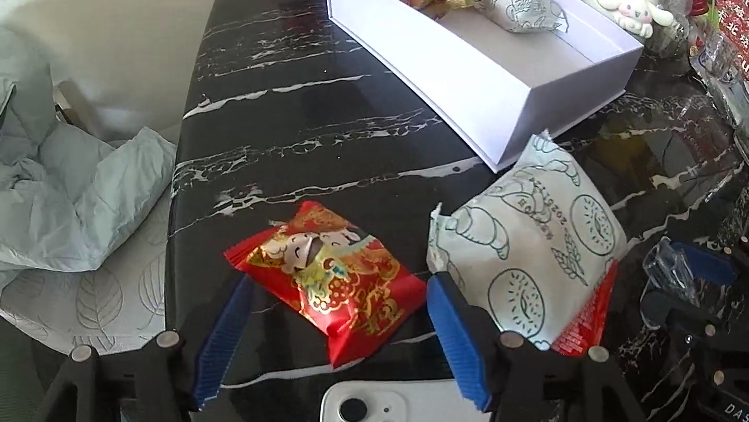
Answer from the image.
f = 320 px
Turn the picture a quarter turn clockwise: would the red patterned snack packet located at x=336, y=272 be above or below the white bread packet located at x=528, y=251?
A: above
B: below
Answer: A: above
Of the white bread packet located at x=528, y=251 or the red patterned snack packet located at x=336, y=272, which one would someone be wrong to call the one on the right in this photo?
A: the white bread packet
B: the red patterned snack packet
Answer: B: the red patterned snack packet
